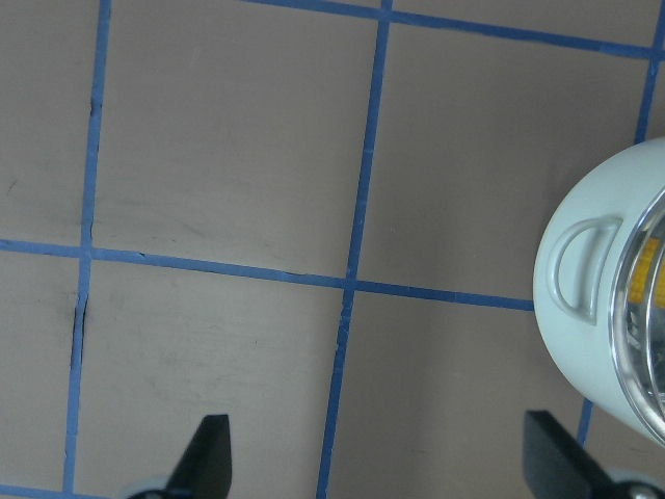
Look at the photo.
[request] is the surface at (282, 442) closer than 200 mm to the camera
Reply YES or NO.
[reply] NO.
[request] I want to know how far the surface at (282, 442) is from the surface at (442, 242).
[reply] 239 mm.
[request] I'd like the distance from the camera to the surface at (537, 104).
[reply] 424 mm.
